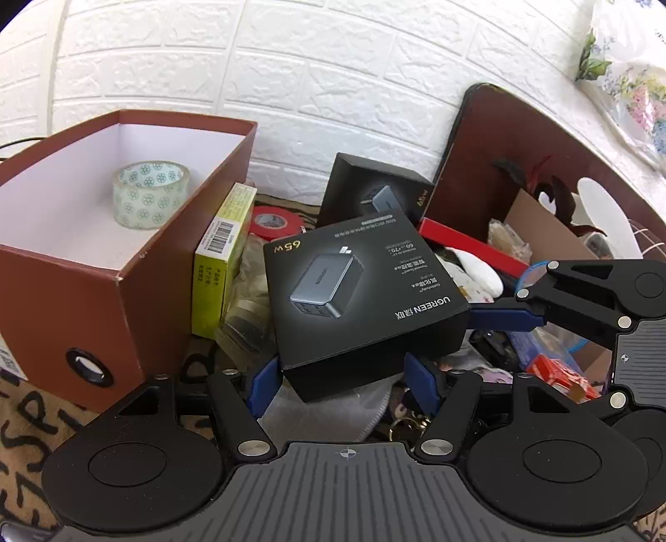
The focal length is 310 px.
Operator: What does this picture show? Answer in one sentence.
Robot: A black gripper with blue pads is positioned around a black UGREEN charger box, amid a clutter of boxes, tape and small items in front of a white brick-patterned wall.
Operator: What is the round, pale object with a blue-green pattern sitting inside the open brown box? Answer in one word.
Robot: Tape
Operator: Is it more than 25 centimeters from the camera to the white brick wall at 312,84? (yes/no)
Robot: Yes
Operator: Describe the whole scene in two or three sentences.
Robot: A cluttered surface covered with a brown cloth with dark lettering holds an open reddish-brown box on the left, a yellow-green carton, black charger boxes and a jumble of small items on the right. A white brick-patterned wall stands behind, with part of a floral-patterned item at the upper right. In the foreground, the dark arms of a gripper reach in with blue pads on either side of a black box.
Operator: Please identify which of the point at 214,326 and the flat black cardboard charger box at 362,292 is nearest the camera.
Robot: Comparing how far the point at 214,326 and the flat black cardboard charger box at 362,292 are from the camera, the nearer is the flat black cardboard charger box at 362,292.
Operator: How far back is the red tape roll at 273,221 relative to the point at 190,287, as seen by the camera? Roughly is fine.
Robot: The difference in camera distance, the red tape roll at 273,221 minus the point at 190,287, is 16 centimeters.
Operator: Please report the distance between the lens and the yellow-green carton at 221,259. Roughly is fine.
Robot: The distance from the camera to the yellow-green carton at 221,259 is 16 centimeters.
